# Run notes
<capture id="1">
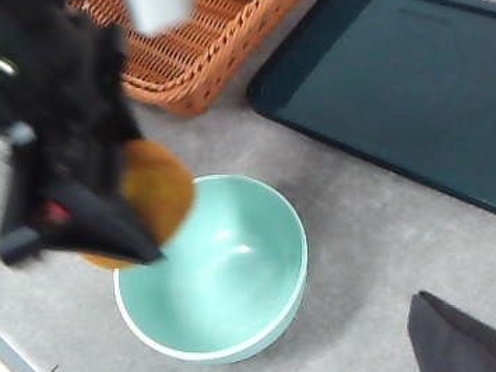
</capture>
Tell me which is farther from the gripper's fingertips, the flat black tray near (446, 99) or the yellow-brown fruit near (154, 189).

the flat black tray

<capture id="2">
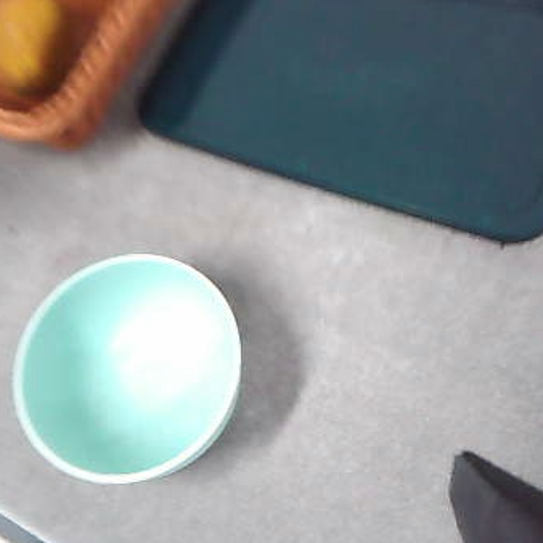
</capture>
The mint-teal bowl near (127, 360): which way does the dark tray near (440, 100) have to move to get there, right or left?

left

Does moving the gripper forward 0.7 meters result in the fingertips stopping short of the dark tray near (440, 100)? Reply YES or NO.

NO

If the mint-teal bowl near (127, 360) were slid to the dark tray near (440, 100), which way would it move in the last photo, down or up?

up

